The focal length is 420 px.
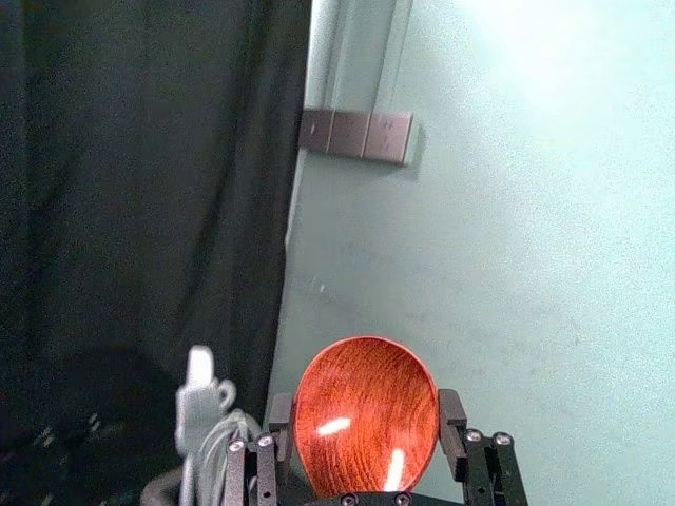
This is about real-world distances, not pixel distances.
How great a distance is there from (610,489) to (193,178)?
89.4 centimetres

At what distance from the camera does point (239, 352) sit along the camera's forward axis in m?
0.981

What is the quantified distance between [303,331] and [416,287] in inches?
12.08

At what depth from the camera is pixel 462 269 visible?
0.742m

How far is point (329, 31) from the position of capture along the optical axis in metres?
0.879

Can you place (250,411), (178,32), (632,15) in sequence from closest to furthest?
(632,15) → (178,32) → (250,411)

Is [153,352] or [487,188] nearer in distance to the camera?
[487,188]

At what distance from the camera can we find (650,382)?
0.590 meters

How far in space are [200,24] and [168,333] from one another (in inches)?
24.64

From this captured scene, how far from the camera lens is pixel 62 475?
1.220ft

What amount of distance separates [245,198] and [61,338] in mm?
444

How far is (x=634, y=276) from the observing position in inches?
23.49

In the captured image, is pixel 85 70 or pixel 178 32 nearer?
pixel 85 70

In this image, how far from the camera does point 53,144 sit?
67.0 cm

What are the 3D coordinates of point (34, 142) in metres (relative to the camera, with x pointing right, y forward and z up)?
(-0.478, 0.650, 0.176)

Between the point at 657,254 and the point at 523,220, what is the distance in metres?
0.185

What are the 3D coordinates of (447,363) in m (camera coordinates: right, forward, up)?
(0.204, 0.763, -0.201)

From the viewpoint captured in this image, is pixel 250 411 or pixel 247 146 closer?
pixel 247 146

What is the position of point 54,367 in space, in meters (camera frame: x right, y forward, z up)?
(-0.505, 0.736, -0.203)

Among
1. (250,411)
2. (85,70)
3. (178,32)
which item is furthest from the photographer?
(250,411)

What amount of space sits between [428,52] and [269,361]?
75.0 cm

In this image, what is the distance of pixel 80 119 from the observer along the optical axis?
694 millimetres

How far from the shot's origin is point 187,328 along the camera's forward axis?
0.923 metres
